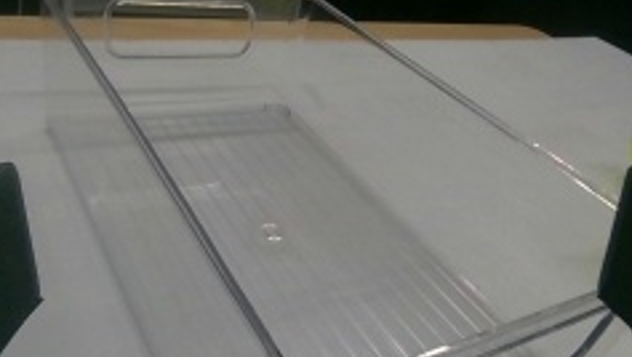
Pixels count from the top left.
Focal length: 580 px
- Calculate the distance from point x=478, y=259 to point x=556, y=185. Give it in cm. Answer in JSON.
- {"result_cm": 6.2}
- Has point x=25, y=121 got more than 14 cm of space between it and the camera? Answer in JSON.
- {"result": true}
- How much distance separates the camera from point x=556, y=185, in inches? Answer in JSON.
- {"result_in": 9.3}
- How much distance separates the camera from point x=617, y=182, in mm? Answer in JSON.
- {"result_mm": 420}
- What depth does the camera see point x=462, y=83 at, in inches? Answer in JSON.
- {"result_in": 20.5}
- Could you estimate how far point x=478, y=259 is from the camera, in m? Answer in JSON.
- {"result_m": 0.282}
